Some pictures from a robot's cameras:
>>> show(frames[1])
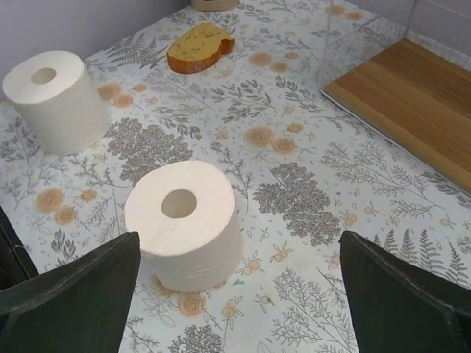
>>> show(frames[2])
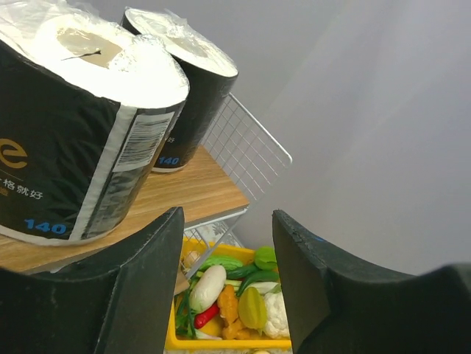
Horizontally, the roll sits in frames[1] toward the left.
